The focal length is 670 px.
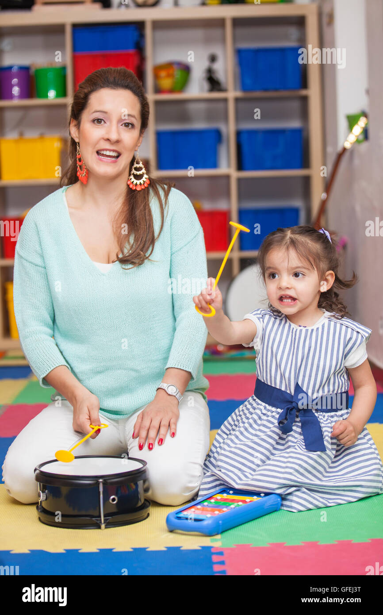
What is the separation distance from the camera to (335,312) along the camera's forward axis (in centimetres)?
149

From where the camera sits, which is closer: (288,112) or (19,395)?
(19,395)

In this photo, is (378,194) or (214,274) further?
(214,274)

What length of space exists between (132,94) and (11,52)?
2775mm

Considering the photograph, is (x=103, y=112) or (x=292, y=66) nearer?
(x=103, y=112)

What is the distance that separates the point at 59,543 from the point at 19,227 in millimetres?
2838

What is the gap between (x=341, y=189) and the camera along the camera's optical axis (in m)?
3.32

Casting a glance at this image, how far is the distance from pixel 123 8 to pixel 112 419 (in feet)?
9.76

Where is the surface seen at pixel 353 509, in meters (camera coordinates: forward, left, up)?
(1.33, -0.32, -0.40)

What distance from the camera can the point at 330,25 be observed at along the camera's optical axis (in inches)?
131

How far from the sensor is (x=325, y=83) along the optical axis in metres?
3.60

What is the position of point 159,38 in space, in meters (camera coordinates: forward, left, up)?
(3.87, 0.19, 1.56)

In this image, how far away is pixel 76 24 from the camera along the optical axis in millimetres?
3629

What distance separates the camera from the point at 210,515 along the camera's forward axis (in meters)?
1.22

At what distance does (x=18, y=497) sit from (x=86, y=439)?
0.60 ft

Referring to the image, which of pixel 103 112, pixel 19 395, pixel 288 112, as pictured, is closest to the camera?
pixel 103 112

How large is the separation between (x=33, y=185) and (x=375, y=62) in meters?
2.11

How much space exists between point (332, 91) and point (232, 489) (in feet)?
8.47

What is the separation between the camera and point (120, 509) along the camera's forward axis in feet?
4.09

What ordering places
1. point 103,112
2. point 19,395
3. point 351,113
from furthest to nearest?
point 351,113
point 19,395
point 103,112

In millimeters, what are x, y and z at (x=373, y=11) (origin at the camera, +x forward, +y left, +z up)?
(2627, -718, 1167)

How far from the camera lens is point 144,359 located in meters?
1.50

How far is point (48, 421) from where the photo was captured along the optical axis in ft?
4.78
